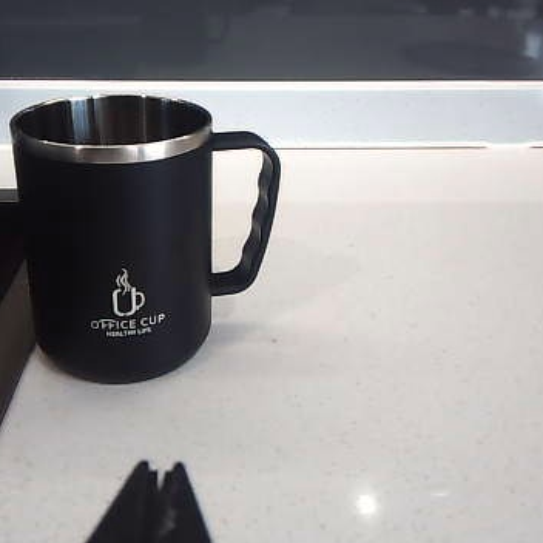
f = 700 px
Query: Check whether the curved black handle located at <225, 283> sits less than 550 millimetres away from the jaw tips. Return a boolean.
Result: true
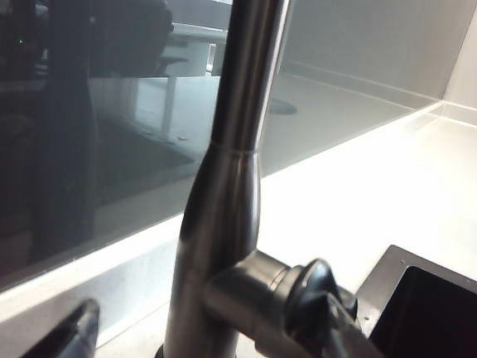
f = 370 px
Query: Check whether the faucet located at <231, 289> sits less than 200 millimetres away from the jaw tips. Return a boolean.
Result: true
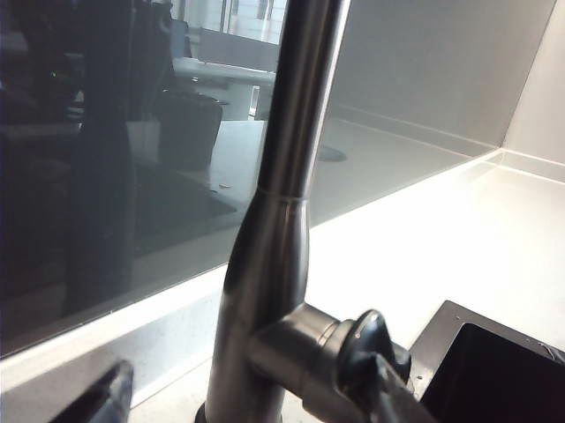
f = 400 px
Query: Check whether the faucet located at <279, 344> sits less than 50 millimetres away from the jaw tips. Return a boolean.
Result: false
